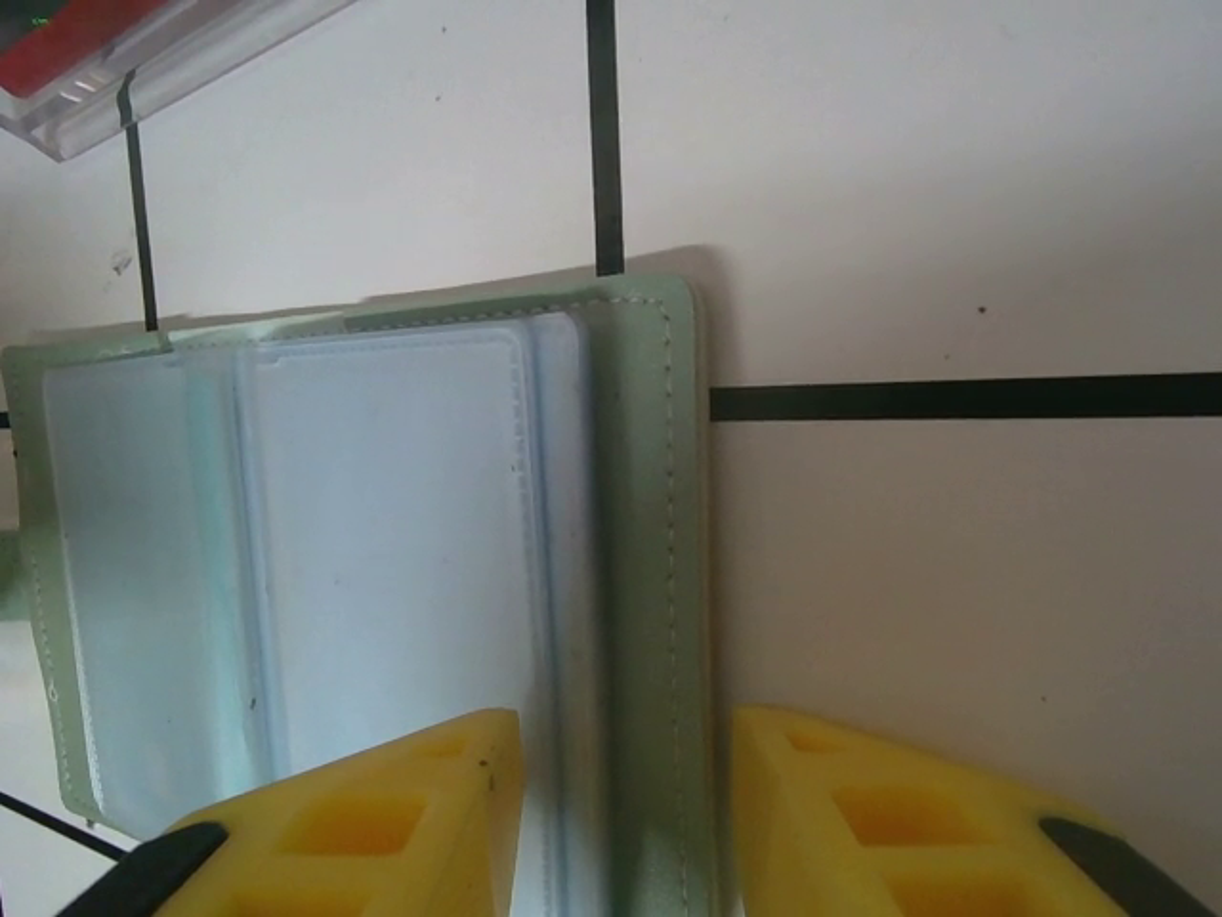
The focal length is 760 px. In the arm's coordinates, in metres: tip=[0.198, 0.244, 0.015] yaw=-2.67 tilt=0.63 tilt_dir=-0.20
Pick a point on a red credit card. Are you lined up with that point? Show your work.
Red credit card: at (62, 46)
Spot straight below the gripper: (627, 744)
Error right in the image ≈ -0.099 m
Error up in the image ≈ 0.103 m
Image right, in the arm's axes = (cos(yaw), sin(yaw)) = (cos(-2.67), sin(-2.67)) = (-0.891, -0.454)
Image up, in the arm's axes = (-sin(yaw), cos(yaw)) = (0.454, -0.891)
Move = error right × image right + error up × image up = -0.099 × (-0.891, -0.454) + 0.103 × (0.454, -0.891) = (0.135, -0.047) m
Goal = tip + move = (0.198, 0.244) + (0.135, -0.047) = (0.333, 0.197) m
Distance to move = √(0.135² + (-0.047)²) = 0.143 m
Lined up (within 0.02 m)? 0.143 ≥ 0.02, so no
